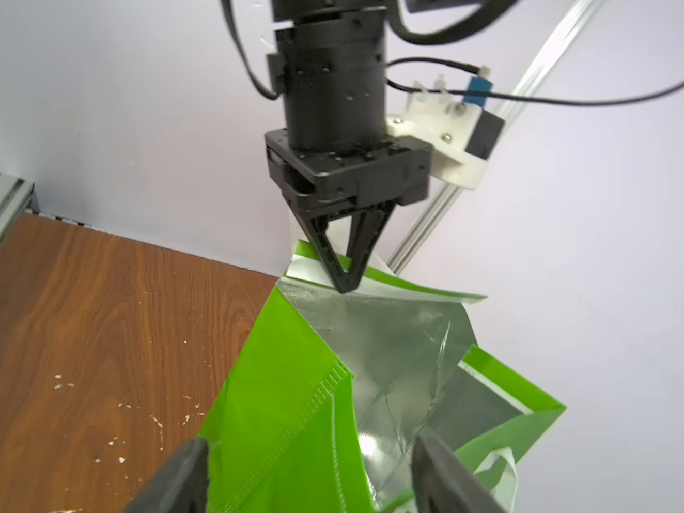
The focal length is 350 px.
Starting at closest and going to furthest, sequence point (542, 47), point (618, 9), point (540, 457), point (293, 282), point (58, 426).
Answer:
point (293, 282), point (58, 426), point (540, 457), point (618, 9), point (542, 47)

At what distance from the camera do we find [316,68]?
176 mm

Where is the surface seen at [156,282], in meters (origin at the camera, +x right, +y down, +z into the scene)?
(-0.306, 0.040, 0.532)

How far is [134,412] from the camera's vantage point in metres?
0.357

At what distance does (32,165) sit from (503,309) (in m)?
0.831

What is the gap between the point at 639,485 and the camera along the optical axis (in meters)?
0.486

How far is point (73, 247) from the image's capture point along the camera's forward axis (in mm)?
485

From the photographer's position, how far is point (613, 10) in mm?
651

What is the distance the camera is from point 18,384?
30.9 cm

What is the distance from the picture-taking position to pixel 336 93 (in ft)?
0.597

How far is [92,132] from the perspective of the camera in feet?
1.652

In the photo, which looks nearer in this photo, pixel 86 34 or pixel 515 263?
pixel 86 34

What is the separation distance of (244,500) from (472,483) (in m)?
0.241

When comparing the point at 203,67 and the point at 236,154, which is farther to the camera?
the point at 236,154

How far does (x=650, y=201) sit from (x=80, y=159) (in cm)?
85.4

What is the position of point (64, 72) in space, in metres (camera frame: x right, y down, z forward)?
(-0.399, -0.248, 0.449)

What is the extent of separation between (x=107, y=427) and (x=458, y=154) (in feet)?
1.333

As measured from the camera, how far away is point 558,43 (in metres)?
0.710

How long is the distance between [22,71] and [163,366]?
0.435 m

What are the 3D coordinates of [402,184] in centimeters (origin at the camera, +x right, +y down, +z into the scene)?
(3.2, -3.6, 19.8)

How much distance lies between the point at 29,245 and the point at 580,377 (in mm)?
822

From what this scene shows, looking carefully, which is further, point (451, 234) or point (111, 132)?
point (451, 234)

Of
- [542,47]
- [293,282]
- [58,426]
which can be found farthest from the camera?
[542,47]
